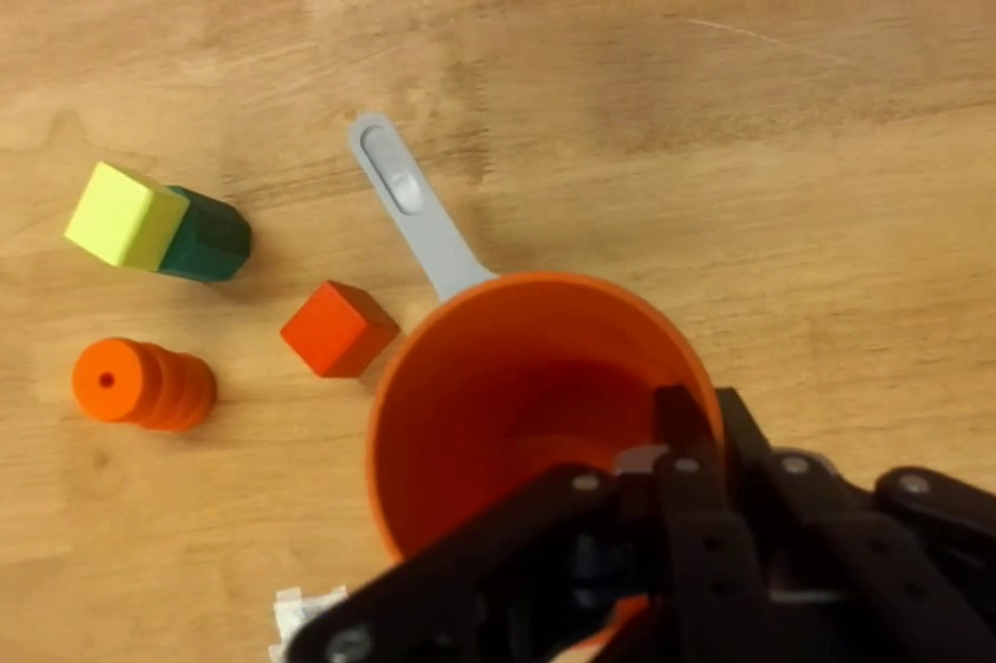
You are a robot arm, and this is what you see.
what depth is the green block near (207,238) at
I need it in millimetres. Roughly 317 millimeters.
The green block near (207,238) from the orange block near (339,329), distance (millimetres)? My estimate is 78 millimeters.
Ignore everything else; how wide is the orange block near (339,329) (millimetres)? Somewhere near 40 millimeters.
